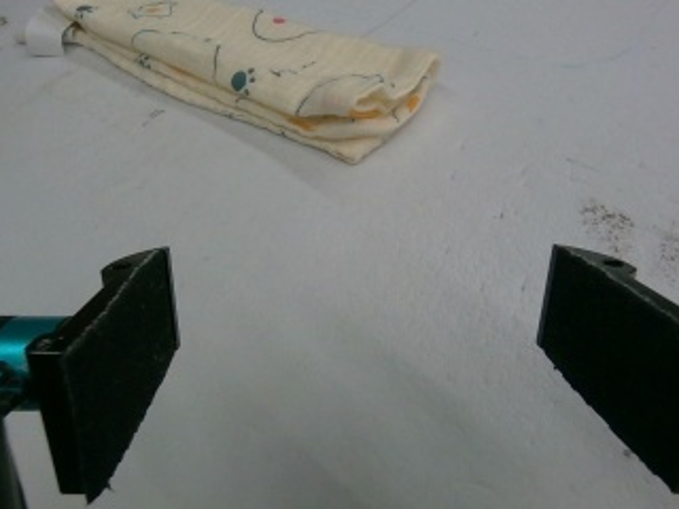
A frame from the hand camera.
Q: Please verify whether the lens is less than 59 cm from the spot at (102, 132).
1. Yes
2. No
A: 1. Yes
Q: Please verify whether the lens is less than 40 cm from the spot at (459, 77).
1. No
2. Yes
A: 2. Yes
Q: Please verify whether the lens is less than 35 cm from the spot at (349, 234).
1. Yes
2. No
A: 1. Yes
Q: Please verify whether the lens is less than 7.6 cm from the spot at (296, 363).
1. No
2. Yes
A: 1. No
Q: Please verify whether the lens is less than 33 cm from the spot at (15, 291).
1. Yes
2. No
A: 1. Yes
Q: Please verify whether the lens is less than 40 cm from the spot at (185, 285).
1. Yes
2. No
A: 1. Yes
